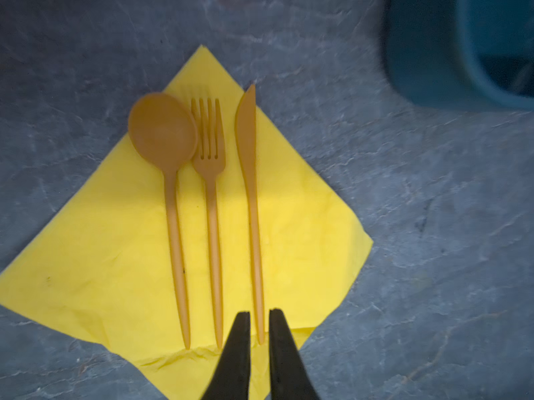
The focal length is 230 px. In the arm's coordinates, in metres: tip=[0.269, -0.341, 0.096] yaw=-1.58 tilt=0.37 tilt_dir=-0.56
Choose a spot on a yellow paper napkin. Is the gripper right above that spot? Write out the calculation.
Yellow paper napkin: at (96, 263)
Where the gripper would land: (231, 250)
Gap right in the image ~ -0.093 m
Gap up in the image ~ -0.003 m
Image right, in the arm's axes = (cos(yaw), sin(yaw)) = (cos(-1.58), sin(-1.58)) = (-0.009, -1.000)
Image up, in the arm's axes = (-sin(yaw), cos(yaw)) = (1.000, -0.009)
Move = gap right * image right + gap up * image up = -0.093 * (-0.009, -1.000) + (-0.003) * (1.000, -0.009) = (-0.002, 0.093) m
New position = tip + move = (0.269, -0.341) + (-0.002, 0.093) = (0.267, -0.248) m
Length of the move = sqrt((-0.002)**2 + 0.093**2) = 0.093 m
Lined up (within 0.02 m)? 0.093 >= 0.02, so no
